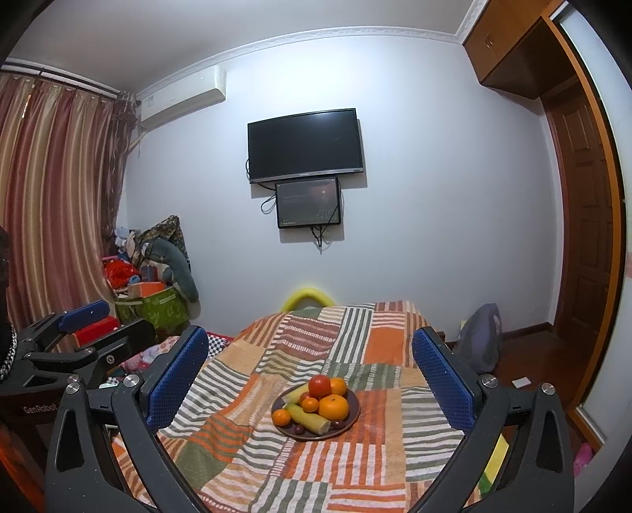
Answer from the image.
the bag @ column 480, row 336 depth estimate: 120 cm
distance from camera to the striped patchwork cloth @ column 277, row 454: 34 cm
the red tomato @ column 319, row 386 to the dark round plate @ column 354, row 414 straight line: 10 cm
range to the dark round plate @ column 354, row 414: 43 cm
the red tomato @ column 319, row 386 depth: 45 cm
